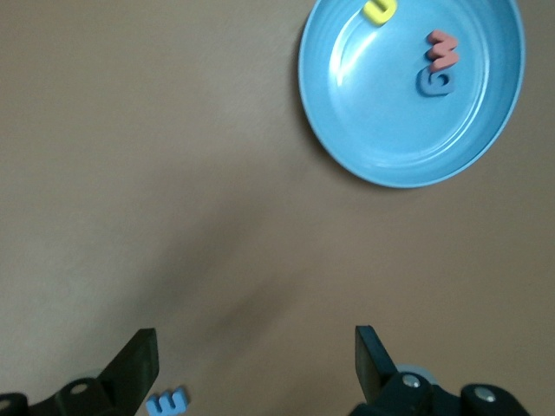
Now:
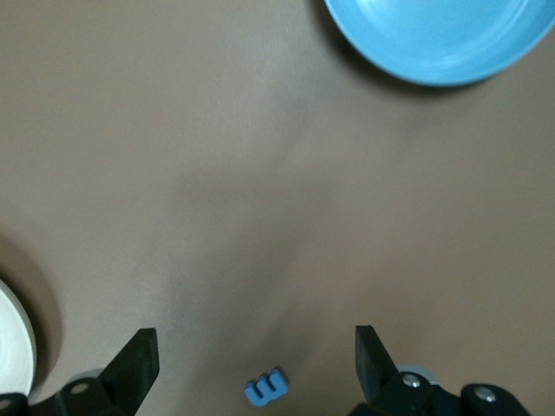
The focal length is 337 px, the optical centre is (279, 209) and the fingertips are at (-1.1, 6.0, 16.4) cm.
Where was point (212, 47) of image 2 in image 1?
[196, 94]
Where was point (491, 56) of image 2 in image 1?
[415, 173]
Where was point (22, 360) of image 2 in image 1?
out of view
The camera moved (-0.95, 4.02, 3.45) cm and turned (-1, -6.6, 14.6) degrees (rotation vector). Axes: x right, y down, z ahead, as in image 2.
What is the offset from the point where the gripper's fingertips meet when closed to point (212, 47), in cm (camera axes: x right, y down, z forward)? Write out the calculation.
Match in image 1: (196, 94)
Lens distortion: small
Corrected for the turn = (196, 94) rotated by (1, 6.6, -14.6) degrees = (209, 110)
Shift in y = 110 - 47 = 63 px
Pixels from centre = 110 - 209 = -99 px
Depth = (focal length * move down - pixels from centre * move ahead) / shift = (337 * 4.02 - (-99) * 3.45) / 63 = (1354.74 - (-341.55)) / 63 = 1696.29 / 63 = 26.9 cm
Right of the camera = (x - centre x) * depth / focal length = (212 - 279) * 26.9 / 337 = -5.3 cm
Down from the camera = (y - centre y) * depth / focal length = (47 - 209) * 26.9 / 337 = -12.9 cm
Offset = (right, down, depth) - fingertips = (-5.3, -12.9, 26.9) - (-1.1, 6.0, 16.4) = (-4.2, -18.9, 10.5) cm
Between the fingers? no
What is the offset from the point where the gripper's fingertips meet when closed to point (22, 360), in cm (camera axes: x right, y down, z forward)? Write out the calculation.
Match in image 1: out of view, so can't triangulate
Depth: about 28.6 cm
Right of the camera: about -22.1 cm
Down from the camera: about 13.0 cm
Offset = (right, down, depth) - fingertips = (-22.1, 13.0, 28.6) - (-1.1, 6.0, 16.4) = (-21.0, 7.0, 12.2) cm
Between the fingers? no
